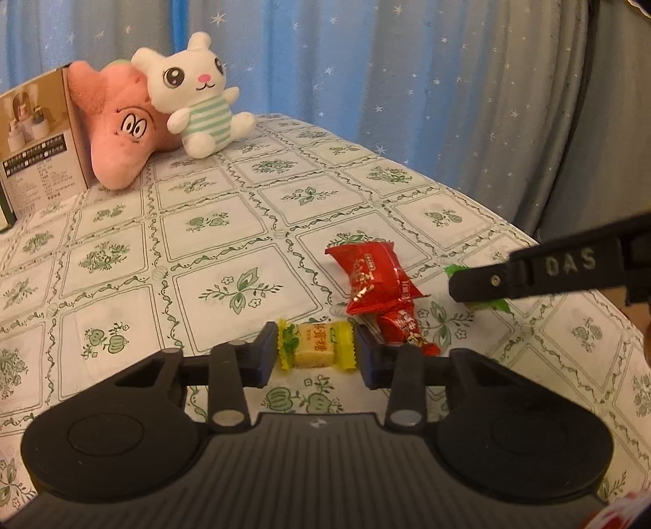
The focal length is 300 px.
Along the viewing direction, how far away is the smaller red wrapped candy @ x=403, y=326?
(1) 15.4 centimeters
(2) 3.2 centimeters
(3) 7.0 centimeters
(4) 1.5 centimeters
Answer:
1
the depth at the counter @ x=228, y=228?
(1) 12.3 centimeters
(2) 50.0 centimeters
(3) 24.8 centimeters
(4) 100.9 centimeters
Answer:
3
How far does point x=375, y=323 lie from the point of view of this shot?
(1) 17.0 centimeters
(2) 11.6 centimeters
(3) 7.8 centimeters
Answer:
1
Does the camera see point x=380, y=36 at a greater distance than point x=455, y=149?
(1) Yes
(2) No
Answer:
2
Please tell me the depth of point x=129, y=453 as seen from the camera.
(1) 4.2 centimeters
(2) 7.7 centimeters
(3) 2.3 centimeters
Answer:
1
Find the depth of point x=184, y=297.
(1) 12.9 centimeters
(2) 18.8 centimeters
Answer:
2
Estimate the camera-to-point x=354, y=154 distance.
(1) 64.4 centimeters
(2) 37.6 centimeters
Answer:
2
